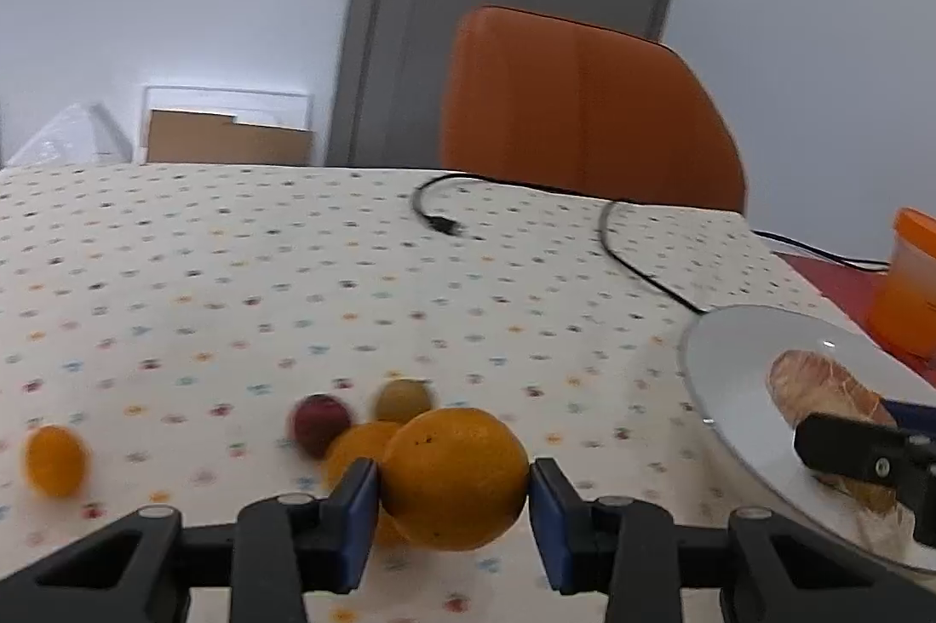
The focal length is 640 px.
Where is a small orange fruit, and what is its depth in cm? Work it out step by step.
Position in the image: (452, 470)
Edges: (454, 408), (454, 550)
Size in pixels = 550 − 408 = 142 px
Physical size ≈ 3.3 cm
Distance from the camera = focal length × physical size / size in pixels = 640 × 3.3 / 142 = 14.9 cm
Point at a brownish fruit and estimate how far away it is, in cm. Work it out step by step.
Position in the image: (319, 420)
Edges: (297, 445), (337, 399)
Size in pixels = √((337 − 297)² + (445 − 399)²) = 61 px
Physical size ≈ 2.4 cm
Distance from the camera = focal length × physical size / size in pixels = 640 × 2.4 / 61 = 25.2 cm
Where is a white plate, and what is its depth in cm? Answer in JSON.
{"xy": [731, 347], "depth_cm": 32.3}
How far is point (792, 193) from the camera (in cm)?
119.3
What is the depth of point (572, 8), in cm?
159.4
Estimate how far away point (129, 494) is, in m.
0.201
